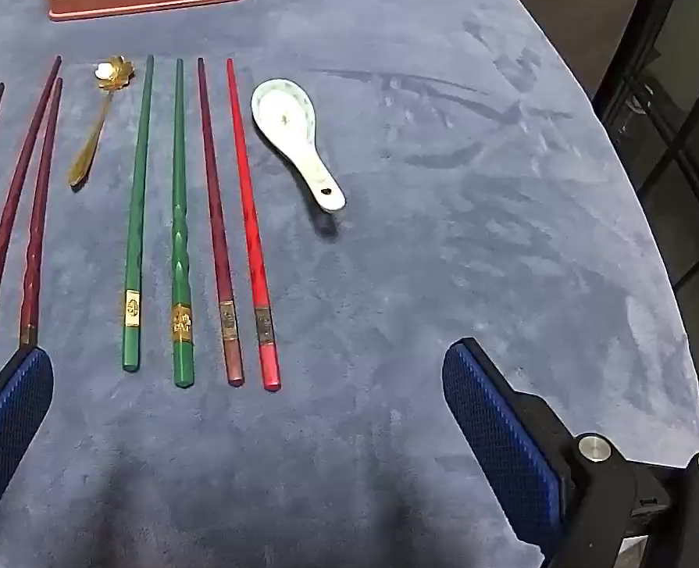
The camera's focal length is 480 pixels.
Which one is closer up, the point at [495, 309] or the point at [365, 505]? The point at [365, 505]
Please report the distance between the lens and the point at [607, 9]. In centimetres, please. 84.9 centimeters
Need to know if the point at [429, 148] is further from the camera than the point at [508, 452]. Yes
